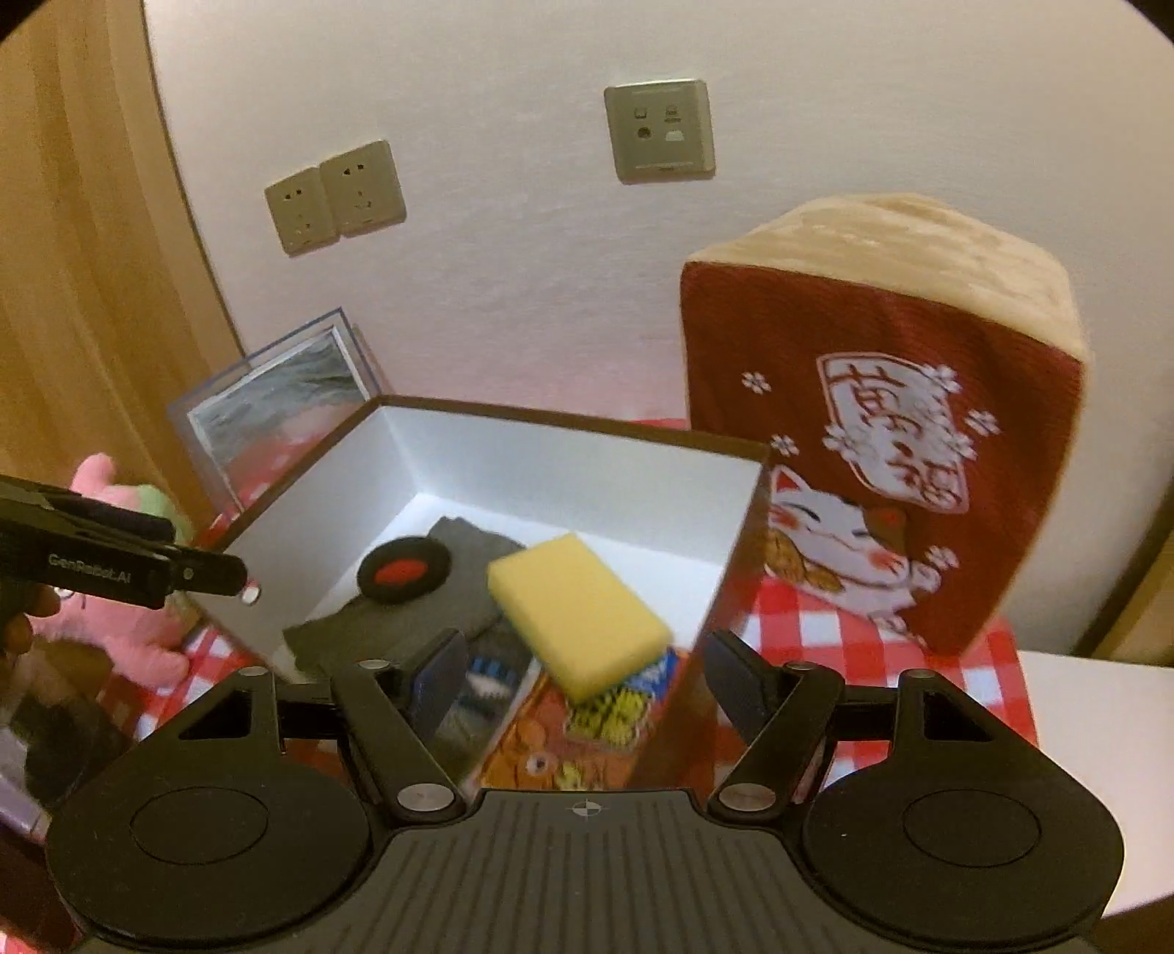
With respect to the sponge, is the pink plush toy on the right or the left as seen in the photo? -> Left.
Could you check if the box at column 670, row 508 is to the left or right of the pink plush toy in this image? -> Right.
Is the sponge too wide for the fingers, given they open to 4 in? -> No.
